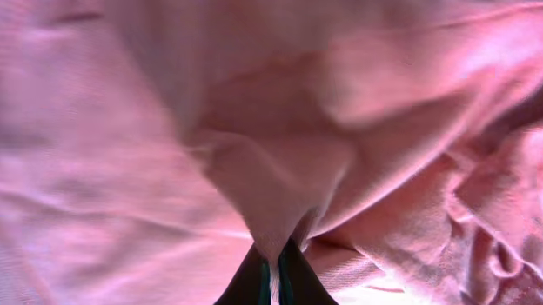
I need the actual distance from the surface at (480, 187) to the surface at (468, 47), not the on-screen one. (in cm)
6.8 cm
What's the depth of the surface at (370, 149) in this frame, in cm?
12.0 cm
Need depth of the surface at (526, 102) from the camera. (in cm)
12.3 cm
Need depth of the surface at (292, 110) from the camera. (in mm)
109 mm
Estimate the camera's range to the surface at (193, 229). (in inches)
4.9 in
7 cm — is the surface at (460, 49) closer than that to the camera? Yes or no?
no
